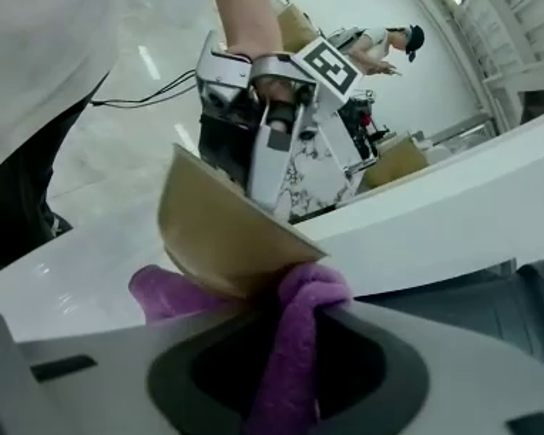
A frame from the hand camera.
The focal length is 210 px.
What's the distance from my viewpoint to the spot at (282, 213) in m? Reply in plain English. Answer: I'd estimate 1.026 meters.
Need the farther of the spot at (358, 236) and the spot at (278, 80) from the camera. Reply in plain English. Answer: The spot at (358, 236) is the farther one.
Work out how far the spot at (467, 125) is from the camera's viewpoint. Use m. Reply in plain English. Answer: 1.434 meters or so.
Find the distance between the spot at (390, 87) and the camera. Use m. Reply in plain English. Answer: Looks like 2.498 meters.
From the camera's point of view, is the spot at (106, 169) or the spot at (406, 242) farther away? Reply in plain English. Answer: The spot at (106, 169) is the more distant one.
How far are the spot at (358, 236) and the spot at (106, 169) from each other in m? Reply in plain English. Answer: Just about 1.111 meters.
